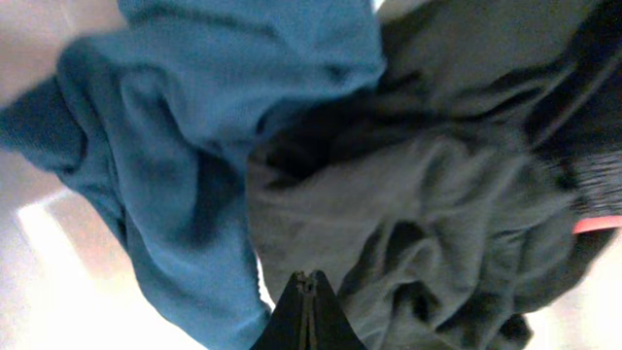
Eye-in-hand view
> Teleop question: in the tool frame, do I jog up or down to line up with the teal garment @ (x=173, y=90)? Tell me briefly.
Move the gripper up.
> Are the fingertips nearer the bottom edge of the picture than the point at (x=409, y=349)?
No.
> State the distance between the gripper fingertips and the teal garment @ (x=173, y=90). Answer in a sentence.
Measured at the fingertips, my distance to the teal garment @ (x=173, y=90) is 99 mm.
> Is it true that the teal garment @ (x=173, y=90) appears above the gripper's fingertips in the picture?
Yes.
